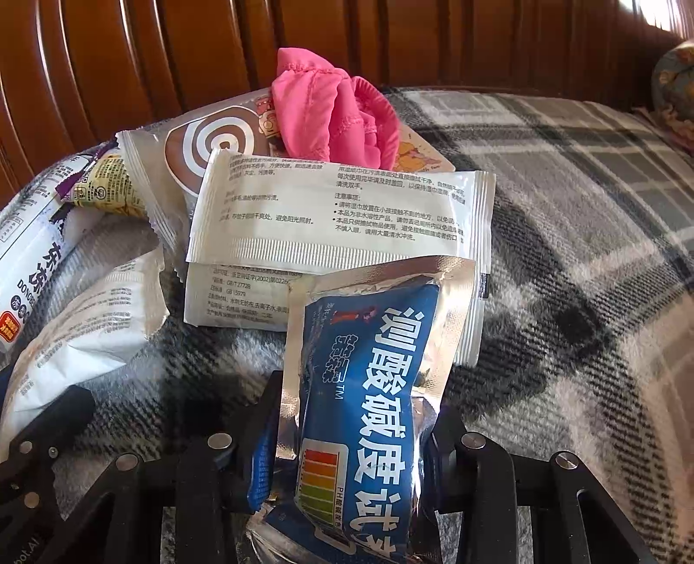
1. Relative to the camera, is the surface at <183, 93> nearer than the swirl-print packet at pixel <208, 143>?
No.
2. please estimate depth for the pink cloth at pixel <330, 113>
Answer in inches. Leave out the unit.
5.6
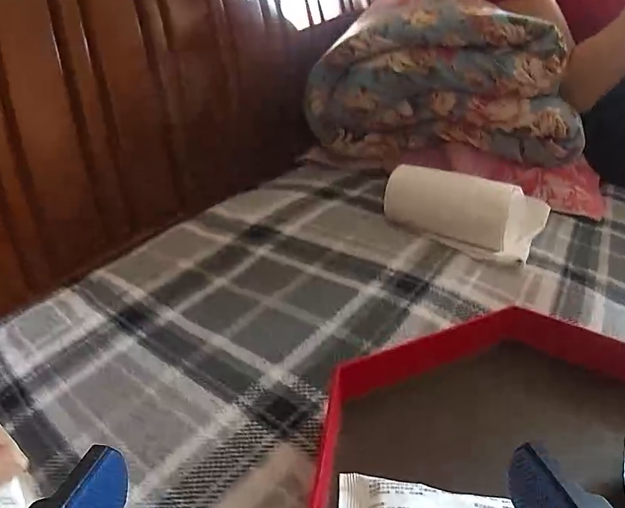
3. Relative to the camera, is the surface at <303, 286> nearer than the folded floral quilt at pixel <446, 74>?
Yes.
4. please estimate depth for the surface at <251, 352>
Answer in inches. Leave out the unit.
16.3
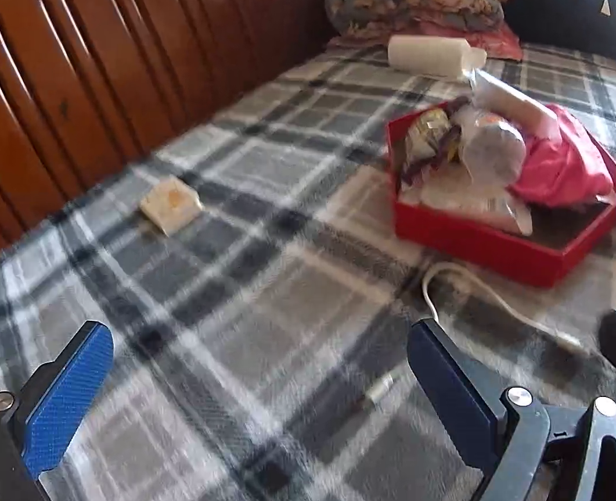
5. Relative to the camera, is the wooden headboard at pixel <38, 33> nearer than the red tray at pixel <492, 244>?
No.
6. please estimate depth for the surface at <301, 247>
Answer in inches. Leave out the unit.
16.6
